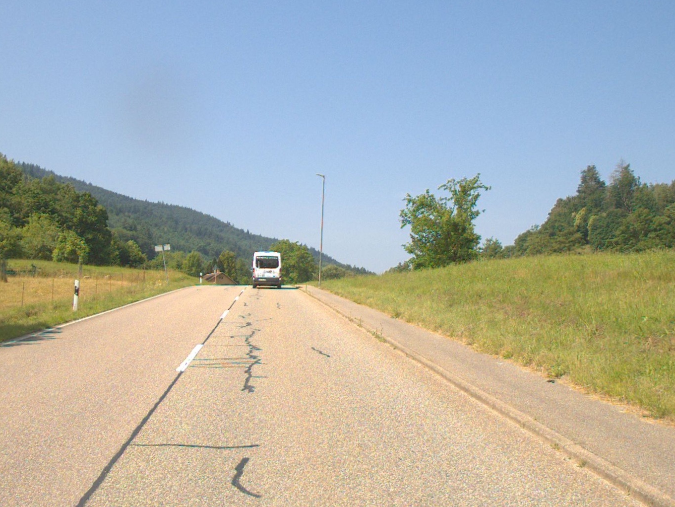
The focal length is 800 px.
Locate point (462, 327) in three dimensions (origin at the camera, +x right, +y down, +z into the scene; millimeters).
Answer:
(2630, 1501, 17065)

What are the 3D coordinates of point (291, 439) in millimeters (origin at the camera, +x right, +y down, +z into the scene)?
(-418, 1611, 7261)

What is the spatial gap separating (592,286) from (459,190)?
38.8 m

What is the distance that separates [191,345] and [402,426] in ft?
28.2

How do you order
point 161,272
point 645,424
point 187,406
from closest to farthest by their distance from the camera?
point 645,424
point 187,406
point 161,272

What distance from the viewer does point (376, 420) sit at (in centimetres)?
826

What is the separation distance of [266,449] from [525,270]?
15.8 m

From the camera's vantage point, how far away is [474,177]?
54419 millimetres

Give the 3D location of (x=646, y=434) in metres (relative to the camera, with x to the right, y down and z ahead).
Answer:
(2.79, 1.55, 7.37)

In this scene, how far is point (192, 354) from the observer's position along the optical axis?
1429cm

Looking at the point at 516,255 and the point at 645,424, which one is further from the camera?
the point at 516,255

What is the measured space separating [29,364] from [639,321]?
364 inches

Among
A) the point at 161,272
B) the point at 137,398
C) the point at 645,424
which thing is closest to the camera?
the point at 645,424

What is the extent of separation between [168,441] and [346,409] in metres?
2.45

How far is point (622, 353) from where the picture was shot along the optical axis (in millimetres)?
10471

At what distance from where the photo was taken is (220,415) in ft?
27.7

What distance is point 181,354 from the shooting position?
14.3 meters

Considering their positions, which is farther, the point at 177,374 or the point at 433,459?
the point at 177,374

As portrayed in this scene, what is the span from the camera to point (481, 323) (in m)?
16.6

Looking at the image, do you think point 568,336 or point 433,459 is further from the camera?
point 568,336

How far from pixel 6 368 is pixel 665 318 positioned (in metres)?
9.70

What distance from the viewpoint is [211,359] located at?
44.3ft

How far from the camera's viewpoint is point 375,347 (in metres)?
15.7
